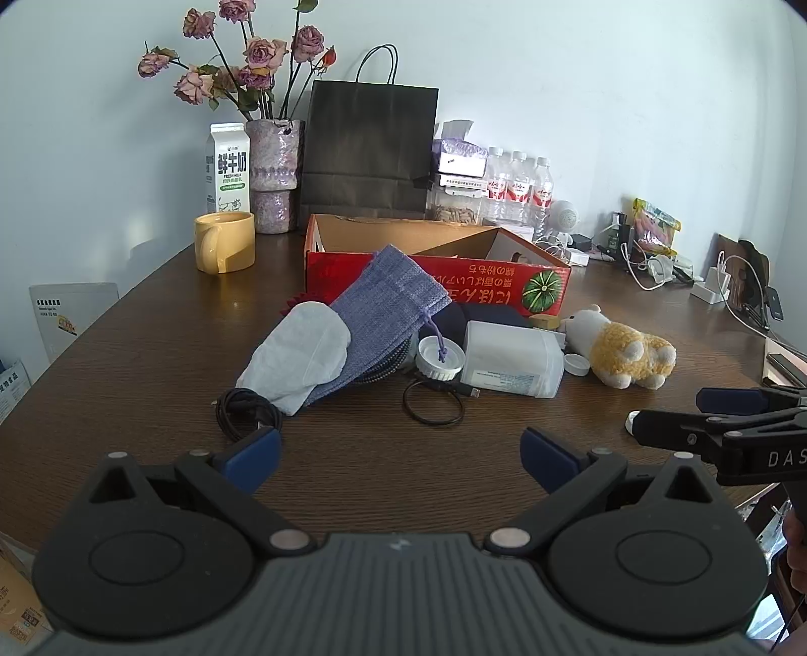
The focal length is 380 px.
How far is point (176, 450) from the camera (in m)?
0.212
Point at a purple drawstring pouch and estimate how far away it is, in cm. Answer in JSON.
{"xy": [389, 308], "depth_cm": 29.7}
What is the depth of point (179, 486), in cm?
7.9
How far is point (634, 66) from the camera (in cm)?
68.7
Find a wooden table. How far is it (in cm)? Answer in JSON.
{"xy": [126, 364], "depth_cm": 28.5}
